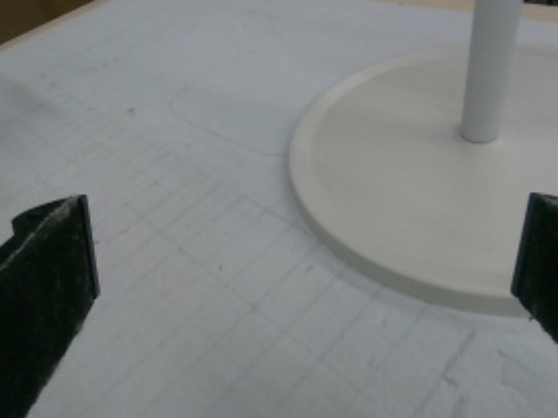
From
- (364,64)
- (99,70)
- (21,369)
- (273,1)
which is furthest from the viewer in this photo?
(273,1)

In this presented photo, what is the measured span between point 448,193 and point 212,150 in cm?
15.2

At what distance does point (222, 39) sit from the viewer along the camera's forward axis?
1.392 ft

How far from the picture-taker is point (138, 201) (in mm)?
271

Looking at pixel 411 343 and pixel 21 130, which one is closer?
pixel 411 343

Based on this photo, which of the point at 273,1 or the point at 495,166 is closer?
the point at 495,166

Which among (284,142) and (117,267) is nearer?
(117,267)

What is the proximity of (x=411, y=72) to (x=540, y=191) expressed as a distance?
12.6 cm

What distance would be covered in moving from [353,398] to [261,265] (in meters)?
0.07

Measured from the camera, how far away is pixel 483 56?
0.21m

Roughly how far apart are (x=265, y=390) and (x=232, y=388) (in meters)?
0.01

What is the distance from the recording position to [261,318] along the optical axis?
19.7 cm

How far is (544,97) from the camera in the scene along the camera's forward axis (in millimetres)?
250

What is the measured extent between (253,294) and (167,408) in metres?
0.06

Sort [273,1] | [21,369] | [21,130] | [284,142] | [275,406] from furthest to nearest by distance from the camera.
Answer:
[273,1] → [21,130] → [284,142] → [275,406] → [21,369]

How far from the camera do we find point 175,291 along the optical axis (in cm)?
21.6

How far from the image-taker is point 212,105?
1.103 feet

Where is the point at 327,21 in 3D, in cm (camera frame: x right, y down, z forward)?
(4.4, -17.3, 40.7)

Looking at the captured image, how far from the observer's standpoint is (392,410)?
0.532 ft

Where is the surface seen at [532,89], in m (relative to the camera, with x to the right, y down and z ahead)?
(0.144, -0.069, 0.258)

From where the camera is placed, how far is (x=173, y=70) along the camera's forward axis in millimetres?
395

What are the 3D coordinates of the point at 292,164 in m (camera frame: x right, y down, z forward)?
(0.007, -0.025, 0.250)

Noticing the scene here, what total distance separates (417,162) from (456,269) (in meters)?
0.07
